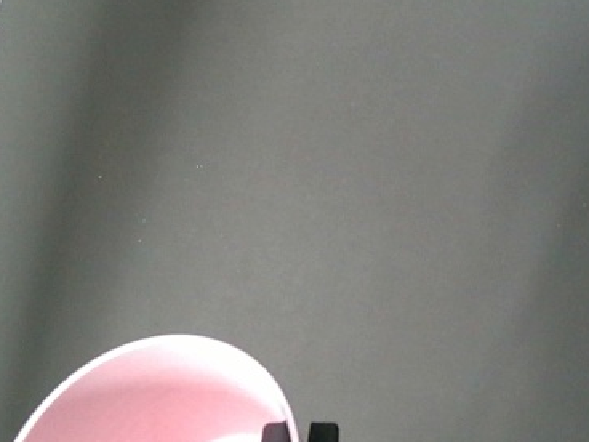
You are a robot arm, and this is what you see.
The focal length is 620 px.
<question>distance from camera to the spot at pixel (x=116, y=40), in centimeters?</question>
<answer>59.5 centimeters</answer>
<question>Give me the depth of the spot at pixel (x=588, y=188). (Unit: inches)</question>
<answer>19.9 inches</answer>
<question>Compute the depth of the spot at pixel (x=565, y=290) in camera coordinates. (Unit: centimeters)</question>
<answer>52.4 centimeters</answer>
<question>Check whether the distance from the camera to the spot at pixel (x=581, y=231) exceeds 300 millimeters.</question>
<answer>Yes</answer>
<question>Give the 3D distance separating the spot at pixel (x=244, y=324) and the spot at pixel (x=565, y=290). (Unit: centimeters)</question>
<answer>30.2 centimeters</answer>
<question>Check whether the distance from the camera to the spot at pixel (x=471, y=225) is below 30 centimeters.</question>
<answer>No</answer>
